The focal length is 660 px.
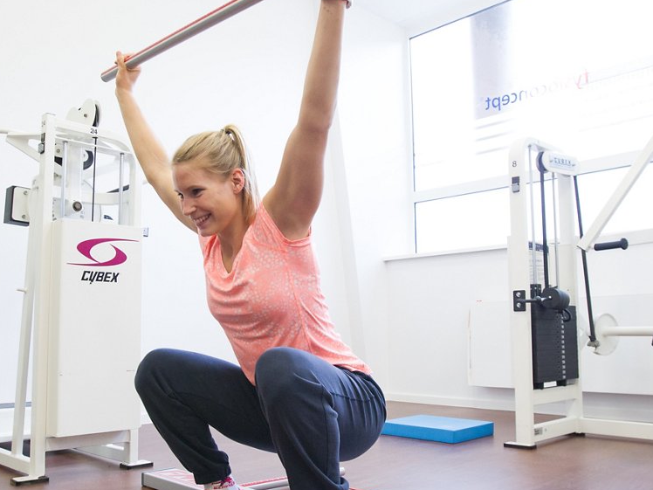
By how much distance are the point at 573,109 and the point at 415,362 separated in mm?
1877

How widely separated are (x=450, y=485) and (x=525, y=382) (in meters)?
0.84

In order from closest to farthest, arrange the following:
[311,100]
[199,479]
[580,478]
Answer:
[311,100]
[199,479]
[580,478]

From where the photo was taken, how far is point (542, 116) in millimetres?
4349

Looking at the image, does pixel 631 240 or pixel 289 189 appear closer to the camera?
pixel 289 189

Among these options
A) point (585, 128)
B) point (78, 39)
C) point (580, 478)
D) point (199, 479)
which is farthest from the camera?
point (585, 128)

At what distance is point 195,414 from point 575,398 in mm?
2147

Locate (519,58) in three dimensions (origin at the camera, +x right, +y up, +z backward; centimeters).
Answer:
(128, 123, -453)

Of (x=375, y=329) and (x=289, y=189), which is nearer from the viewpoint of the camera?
(x=289, y=189)

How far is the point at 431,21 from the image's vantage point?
16.5 ft

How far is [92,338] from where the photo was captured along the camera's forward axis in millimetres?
2181

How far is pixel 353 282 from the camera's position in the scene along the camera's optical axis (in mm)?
4504

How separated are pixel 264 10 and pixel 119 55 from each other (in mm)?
2721

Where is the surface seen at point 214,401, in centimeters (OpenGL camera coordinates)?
(-24, -33, -139)

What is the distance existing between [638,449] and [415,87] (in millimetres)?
3244

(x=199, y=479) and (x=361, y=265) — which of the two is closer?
(x=199, y=479)

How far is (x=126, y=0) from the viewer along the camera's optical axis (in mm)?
3627

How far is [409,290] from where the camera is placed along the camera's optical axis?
14.9 feet

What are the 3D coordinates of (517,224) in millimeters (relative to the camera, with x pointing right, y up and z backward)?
(789, 81, -2808)

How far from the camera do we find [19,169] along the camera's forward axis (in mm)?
3114

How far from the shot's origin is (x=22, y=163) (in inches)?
123

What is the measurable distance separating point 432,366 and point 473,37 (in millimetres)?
2323

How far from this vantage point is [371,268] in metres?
4.62
